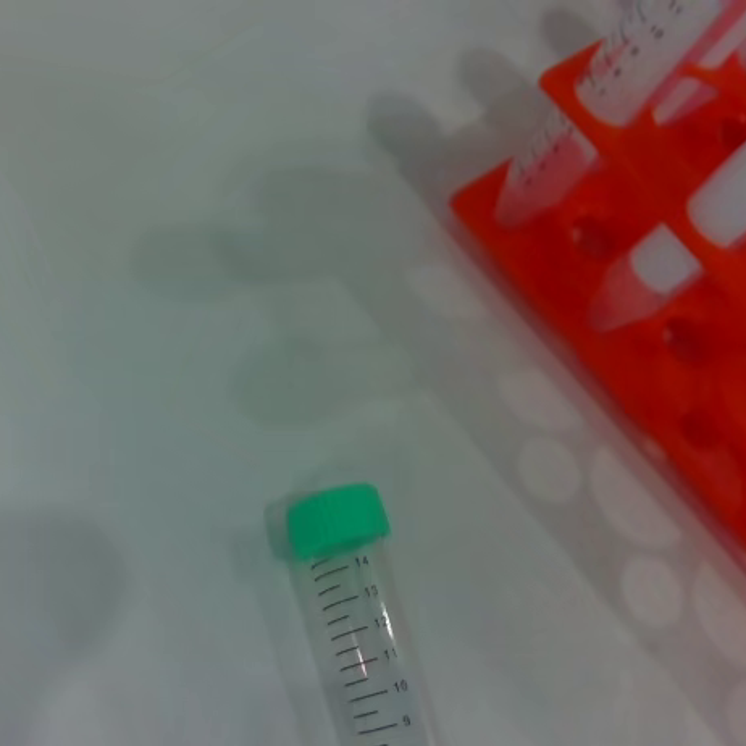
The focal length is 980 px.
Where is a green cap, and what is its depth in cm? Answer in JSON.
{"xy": [336, 520], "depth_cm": 19.6}
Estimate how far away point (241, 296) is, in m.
0.231
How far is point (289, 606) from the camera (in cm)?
20.2
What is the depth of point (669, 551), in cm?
23.4
